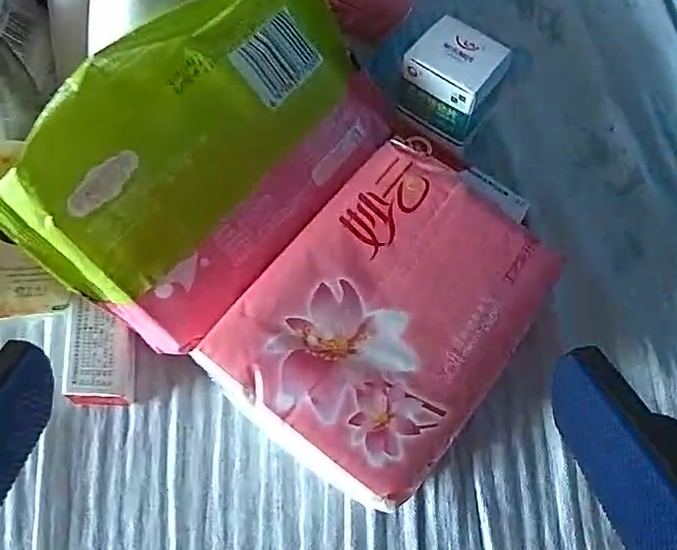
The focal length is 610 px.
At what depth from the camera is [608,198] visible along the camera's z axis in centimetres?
27.9

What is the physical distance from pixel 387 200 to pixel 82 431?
0.510 feet

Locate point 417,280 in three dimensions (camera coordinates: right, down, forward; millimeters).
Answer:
(27, 2, 209)

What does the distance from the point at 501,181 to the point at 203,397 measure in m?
0.168

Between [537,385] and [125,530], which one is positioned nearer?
[125,530]

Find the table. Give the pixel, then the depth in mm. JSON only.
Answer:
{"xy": [200, 542], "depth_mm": 217}

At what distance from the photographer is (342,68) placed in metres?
0.239

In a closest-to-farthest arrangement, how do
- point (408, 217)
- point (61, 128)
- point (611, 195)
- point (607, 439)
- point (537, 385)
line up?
point (607, 439), point (61, 128), point (408, 217), point (537, 385), point (611, 195)

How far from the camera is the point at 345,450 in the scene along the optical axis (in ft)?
0.620

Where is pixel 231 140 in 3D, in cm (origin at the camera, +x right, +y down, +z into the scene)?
(-3.8, -4.7, 20.8)

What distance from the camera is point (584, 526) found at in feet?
0.729

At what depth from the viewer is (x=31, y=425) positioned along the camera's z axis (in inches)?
3.85

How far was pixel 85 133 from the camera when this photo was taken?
185mm

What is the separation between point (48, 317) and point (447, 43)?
0.212 meters

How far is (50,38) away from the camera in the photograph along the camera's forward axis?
0.883ft

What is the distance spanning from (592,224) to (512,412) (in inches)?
3.91

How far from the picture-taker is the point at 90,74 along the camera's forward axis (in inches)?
7.32

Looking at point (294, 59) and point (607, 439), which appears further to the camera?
point (294, 59)
